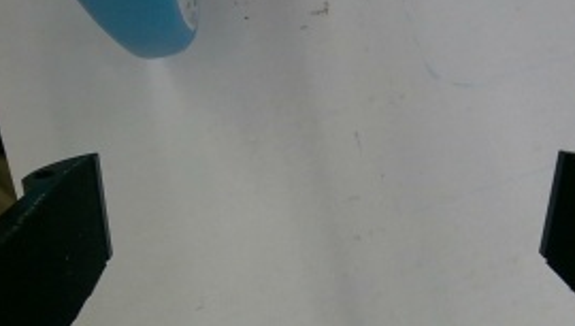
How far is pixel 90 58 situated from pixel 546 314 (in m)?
0.363

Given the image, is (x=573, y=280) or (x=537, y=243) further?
(x=537, y=243)

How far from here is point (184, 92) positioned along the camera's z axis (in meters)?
0.322

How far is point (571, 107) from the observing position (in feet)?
1.105

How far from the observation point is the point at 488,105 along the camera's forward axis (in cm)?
33.3

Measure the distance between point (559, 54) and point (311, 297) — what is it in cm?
25.0

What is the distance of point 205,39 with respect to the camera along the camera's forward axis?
1.063 feet

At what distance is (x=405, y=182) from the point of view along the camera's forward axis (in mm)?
327

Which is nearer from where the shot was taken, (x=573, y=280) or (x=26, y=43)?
(x=573, y=280)

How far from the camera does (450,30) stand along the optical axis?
1.097 feet

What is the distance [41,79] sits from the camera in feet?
1.040

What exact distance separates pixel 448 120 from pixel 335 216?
0.106 meters

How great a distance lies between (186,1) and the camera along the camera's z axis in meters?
0.249

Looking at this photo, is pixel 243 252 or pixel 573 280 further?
pixel 243 252

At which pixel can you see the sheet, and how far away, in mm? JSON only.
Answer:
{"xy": [356, 150], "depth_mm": 327}

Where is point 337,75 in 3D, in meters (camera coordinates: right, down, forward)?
(0.035, -0.062, 0.328)

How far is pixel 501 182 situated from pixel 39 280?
1.057 ft

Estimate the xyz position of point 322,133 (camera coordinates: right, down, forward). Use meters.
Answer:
(0.024, -0.021, 0.326)
